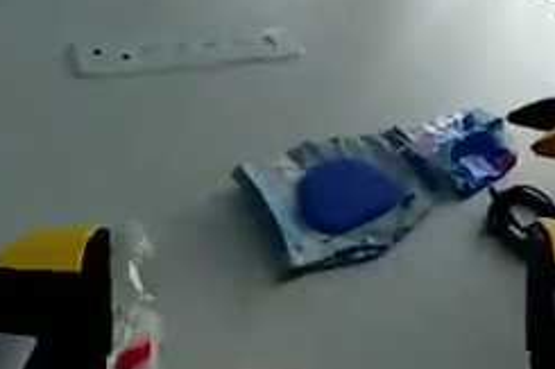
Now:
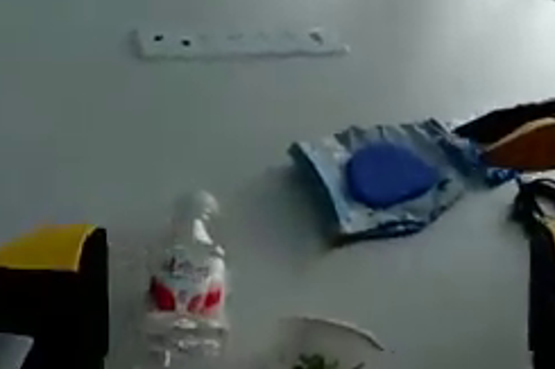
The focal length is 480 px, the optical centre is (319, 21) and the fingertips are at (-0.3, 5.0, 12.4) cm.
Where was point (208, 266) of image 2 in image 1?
[137, 315]
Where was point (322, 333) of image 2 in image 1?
out of view
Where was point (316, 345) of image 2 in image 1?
out of view
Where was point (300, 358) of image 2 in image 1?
out of view
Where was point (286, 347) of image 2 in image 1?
out of view
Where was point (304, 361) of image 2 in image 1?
out of view
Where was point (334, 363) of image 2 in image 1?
out of view
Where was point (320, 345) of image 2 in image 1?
out of view
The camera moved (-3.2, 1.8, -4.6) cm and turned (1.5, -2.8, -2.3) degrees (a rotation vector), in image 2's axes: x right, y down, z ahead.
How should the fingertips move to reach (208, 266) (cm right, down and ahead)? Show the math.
Match in image 1: (137, 315)
Lens distortion: too large to triangulate
Depth by eye ≈ 27.6 cm
Right of the camera ≈ -7.2 cm
Down from the camera ≈ 15.9 cm
Offset = (right, down, depth) - fingertips = (-7.2, 15.9, 27.6) - (-0.3, 5.0, 12.4) = (-6.9, 10.9, 15.2) cm
Is that point where the fingertips would close? no
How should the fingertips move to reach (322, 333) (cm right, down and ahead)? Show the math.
Match in image 1: out of view, so can't triangulate
Depth by eye ≈ 25.1 cm
Right of the camera ≈ 0.2 cm
Down from the camera ≈ 19.4 cm
Offset = (right, down, depth) - fingertips = (0.2, 19.4, 25.1) - (-0.3, 5.0, 12.4) = (0.5, 14.4, 12.7) cm
Is that point where the fingertips would close? no
